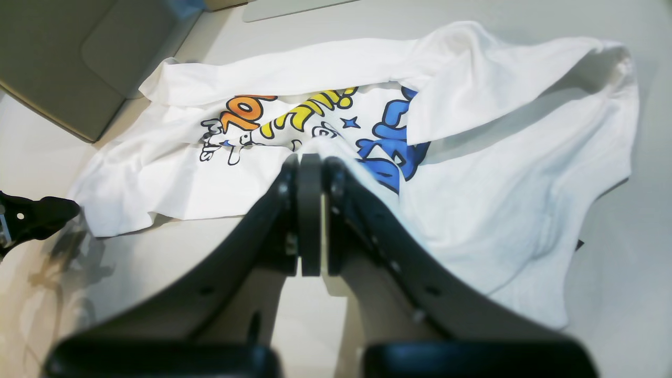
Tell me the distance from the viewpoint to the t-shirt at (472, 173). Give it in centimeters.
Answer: around 24.9 centimeters
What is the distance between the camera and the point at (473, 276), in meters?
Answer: around 0.211 meters
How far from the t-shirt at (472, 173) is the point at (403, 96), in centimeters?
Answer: around 11.6 centimeters
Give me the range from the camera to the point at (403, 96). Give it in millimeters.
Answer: around 312 millimeters
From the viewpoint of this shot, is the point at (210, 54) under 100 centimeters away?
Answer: yes
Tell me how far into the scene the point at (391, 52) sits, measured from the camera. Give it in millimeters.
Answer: around 349 millimeters
